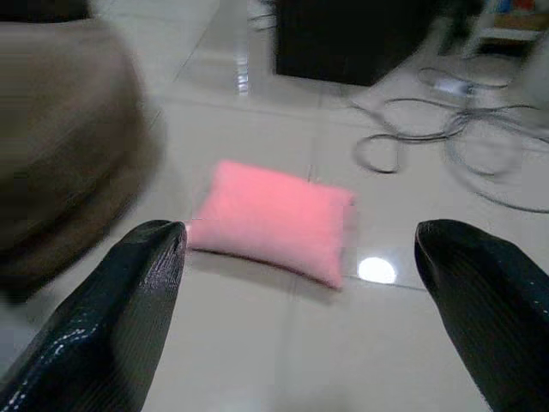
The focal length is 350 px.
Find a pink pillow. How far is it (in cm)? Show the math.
Location: (262, 215)
Endpoints: (205, 201), (343, 239)
Size in pixels = sqrt((343 - 205)**2 + (239 - 201)**2) = 143 px
Actual size ~ 33.1 cm
Depth = focal length * actual size / size in pixels = 350 * 33.1 / 143 = 81.0 cm
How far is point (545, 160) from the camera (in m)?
0.991
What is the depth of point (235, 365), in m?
0.695
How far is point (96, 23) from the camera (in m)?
0.845
